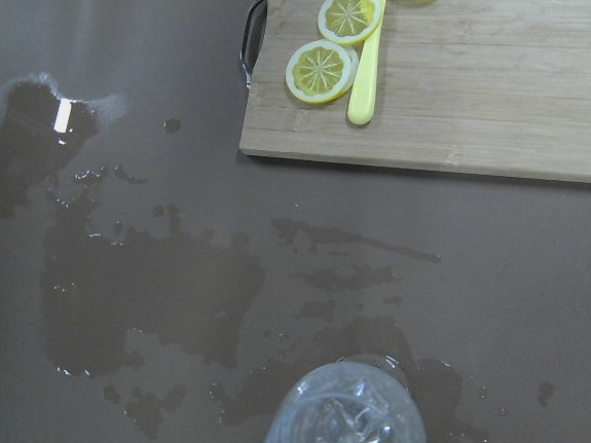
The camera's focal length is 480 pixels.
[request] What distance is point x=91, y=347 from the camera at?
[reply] 43.7 centimeters
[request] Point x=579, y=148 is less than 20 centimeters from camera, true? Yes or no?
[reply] no
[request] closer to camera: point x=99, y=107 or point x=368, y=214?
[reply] point x=368, y=214
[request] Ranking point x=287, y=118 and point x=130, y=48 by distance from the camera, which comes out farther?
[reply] point x=130, y=48
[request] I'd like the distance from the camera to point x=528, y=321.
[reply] 36.2 centimeters
